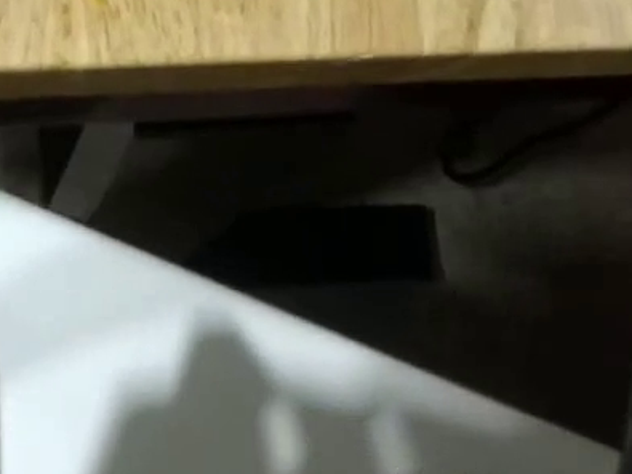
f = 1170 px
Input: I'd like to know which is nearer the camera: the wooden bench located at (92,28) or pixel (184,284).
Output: Pixel (184,284)
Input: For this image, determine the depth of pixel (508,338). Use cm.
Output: 126.7 cm
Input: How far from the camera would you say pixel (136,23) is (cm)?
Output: 36.5 cm
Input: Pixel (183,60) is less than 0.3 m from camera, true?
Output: No
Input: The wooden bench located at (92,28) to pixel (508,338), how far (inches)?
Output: 37.7 in
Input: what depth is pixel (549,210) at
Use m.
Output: 1.306 m
